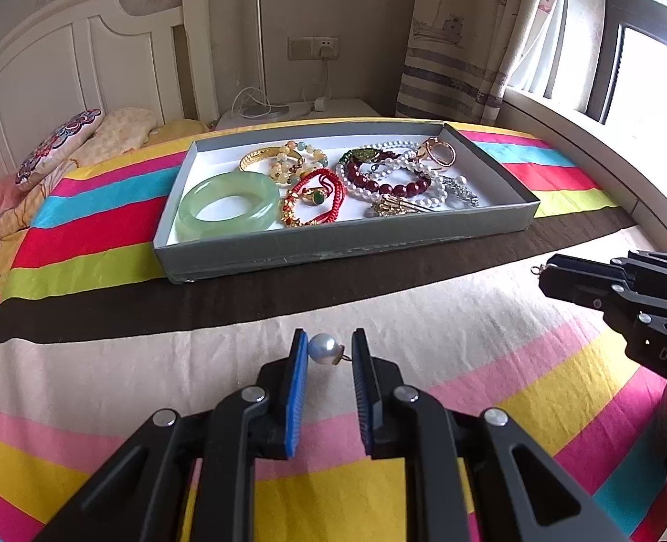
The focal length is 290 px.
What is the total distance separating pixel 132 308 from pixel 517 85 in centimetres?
82.3

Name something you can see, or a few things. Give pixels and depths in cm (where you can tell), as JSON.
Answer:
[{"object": "grey jewelry tray", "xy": [332, 241], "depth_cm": 17.3}, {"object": "red cord bracelet", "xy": [316, 196]}, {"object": "window ledge", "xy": [594, 143]}, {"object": "nightstand", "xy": [293, 112], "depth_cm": 80.4}, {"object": "pearl earring", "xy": [324, 347], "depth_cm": 12.1}, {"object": "green jade bangle", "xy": [227, 204]}]

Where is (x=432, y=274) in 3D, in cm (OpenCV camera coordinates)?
(6.4, 0.2, 18.1)

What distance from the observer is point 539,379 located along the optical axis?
12.9cm

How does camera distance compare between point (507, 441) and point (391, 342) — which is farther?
point (391, 342)

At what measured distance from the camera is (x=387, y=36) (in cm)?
78.5

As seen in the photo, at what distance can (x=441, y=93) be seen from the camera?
0.655 metres

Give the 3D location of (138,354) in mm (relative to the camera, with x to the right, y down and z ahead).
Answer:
(-109, 47, 134)

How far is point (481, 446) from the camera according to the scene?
0.063 m

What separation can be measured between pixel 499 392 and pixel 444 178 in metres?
0.187

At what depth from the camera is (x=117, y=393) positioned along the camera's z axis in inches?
4.59

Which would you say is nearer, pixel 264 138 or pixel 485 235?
pixel 485 235

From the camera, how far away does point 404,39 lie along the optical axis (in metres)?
0.796

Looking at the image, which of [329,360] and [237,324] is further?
[237,324]

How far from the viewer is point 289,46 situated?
0.764 m

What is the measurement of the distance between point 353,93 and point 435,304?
1.018 m

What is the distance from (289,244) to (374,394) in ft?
0.346

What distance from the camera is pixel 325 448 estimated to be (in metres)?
0.111
